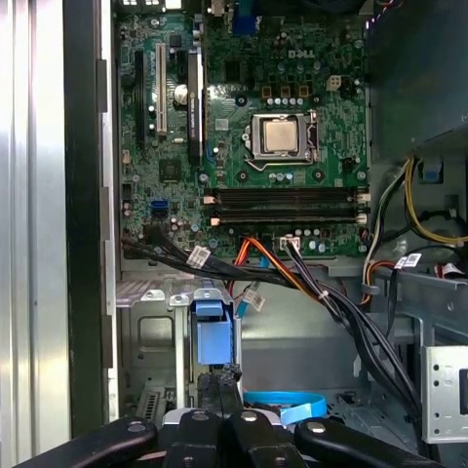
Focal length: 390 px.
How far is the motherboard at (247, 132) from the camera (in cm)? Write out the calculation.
Physical size ≈ 24.5 cm
Opposite edges: (119, 134), (364, 131)
Size in the image = √((364 - 119)² + (134 - 131)²) = 245 px
Depth = focal length · physical size / size in the image = 390 · 24.5 / 245 = 39.0 cm
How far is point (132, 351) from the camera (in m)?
0.395
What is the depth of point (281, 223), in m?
0.377
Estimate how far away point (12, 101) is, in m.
0.400
